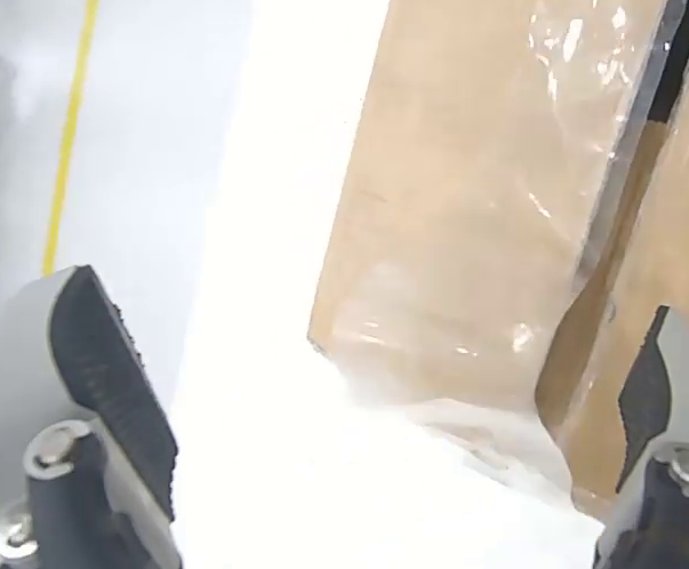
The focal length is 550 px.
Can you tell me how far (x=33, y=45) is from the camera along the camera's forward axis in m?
2.362

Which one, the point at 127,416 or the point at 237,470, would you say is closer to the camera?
the point at 127,416

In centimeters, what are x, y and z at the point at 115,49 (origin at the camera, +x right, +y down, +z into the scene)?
(-79.1, -81.3, 192.0)

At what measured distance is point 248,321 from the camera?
1.739 ft

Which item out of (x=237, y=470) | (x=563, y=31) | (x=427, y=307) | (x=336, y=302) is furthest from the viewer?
(x=237, y=470)

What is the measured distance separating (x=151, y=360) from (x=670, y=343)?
5.819ft

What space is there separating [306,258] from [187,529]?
333mm

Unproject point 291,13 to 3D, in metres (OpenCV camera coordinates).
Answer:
(-0.048, -0.247, 0.497)

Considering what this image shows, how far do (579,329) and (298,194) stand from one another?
0.350 metres

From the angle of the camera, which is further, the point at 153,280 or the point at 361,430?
the point at 153,280

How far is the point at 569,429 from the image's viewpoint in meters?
0.172

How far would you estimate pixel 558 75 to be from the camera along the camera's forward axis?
0.586 feet

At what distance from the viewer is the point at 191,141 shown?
162.3cm

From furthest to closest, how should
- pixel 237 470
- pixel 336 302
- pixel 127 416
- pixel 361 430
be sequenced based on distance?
1. pixel 237 470
2. pixel 361 430
3. pixel 336 302
4. pixel 127 416

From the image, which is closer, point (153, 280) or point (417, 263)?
point (417, 263)

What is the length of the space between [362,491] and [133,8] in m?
1.934

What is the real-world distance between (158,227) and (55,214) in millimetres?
718

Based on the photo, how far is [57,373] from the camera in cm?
8.9

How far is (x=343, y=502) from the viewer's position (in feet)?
1.496

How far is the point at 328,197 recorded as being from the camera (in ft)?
1.538

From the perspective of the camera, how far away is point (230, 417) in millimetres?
546

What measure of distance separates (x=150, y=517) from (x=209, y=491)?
20.59 inches

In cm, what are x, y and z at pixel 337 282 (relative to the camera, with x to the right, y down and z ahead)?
(-0.3, -0.1, 24.3)
